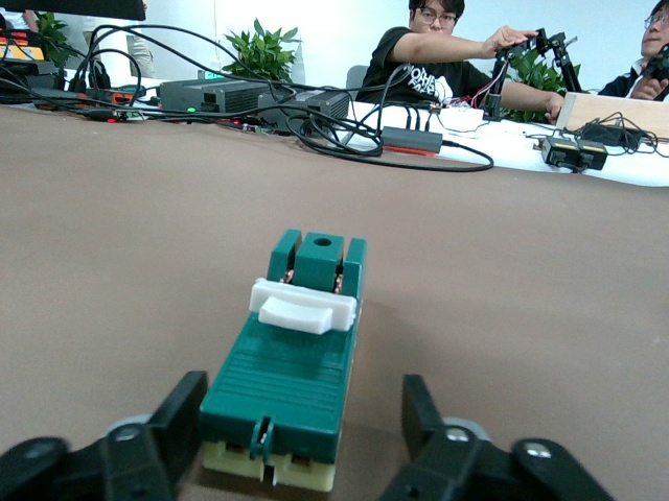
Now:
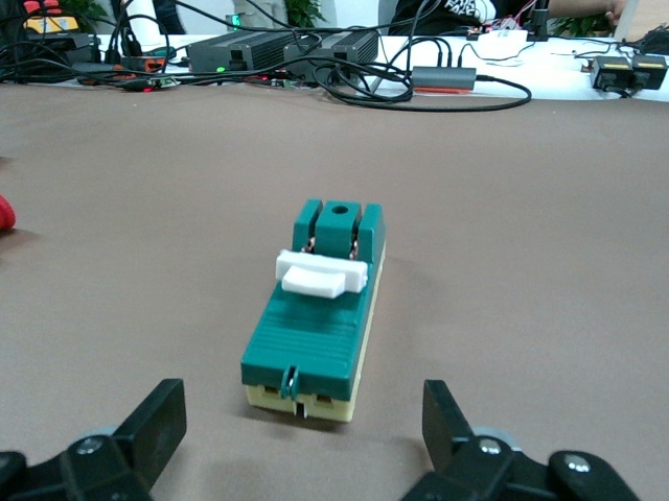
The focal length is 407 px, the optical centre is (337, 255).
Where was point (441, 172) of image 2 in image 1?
[415, 222]
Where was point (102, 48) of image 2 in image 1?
[68, 78]
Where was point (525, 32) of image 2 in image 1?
[481, 112]
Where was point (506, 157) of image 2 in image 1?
[476, 213]
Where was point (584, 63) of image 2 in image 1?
[535, 142]
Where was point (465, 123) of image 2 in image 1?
[435, 181]
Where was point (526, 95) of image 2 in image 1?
[488, 162]
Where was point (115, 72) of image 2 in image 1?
[78, 100]
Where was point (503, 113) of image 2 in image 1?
[469, 175]
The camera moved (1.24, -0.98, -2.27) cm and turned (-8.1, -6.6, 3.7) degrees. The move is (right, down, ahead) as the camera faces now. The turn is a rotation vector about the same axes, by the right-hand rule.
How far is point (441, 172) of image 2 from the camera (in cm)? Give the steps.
In image 1: (415, 222)
Lens distortion: small
Corrected for the turn = (415, 222) rotated by (8.1, 6.6, -3.7) degrees = (463, 154)
Shift in x = 463 − 441 = 22 px
Pixels from centre = 463 − 337 = 126 px
Depth = (focal length × move right − pixels from centre × move ahead) ÷ shift = (407 × 1.24 − 126 × (-2.27)) ÷ 22 = (504.68 − (-286.02)) ÷ 22 = 790.7 ÷ 22 = 35.9 cm
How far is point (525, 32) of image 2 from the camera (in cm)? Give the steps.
In image 1: (481, 112)
Lens distortion: small
Corrected for the turn = (481, 112) rotated by (8.1, 6.6, -3.7) degrees = (535, 22)
Shift in x = 535 − 525 = 10 px
Pixels from centre = 535 − 337 = 198 px
Depth = (focal length × move right − pixels from centre × move ahead) ÷ shift = (407 × 1.24 − 198 × (-2.27)) ÷ 10 = (504.68 − (-449.46)) ÷ 10 = 954.14 ÷ 10 = 95.4 cm
